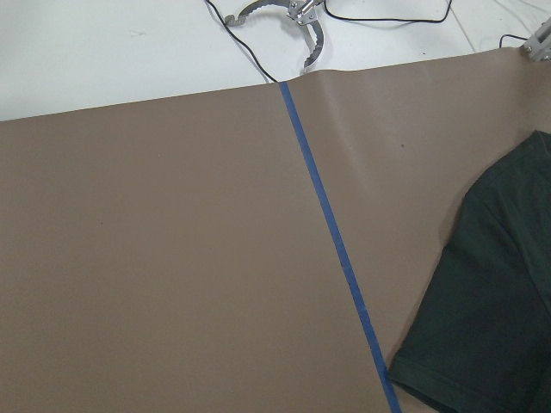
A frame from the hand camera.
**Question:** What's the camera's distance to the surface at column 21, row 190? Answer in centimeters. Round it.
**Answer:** 40 cm

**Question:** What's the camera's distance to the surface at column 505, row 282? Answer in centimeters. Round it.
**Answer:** 44 cm

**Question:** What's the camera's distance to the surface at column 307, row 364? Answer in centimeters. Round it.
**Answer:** 38 cm

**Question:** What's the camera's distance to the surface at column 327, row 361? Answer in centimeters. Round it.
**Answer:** 38 cm

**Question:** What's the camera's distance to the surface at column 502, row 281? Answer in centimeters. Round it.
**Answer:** 44 cm

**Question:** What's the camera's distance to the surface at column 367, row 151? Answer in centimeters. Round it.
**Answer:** 47 cm

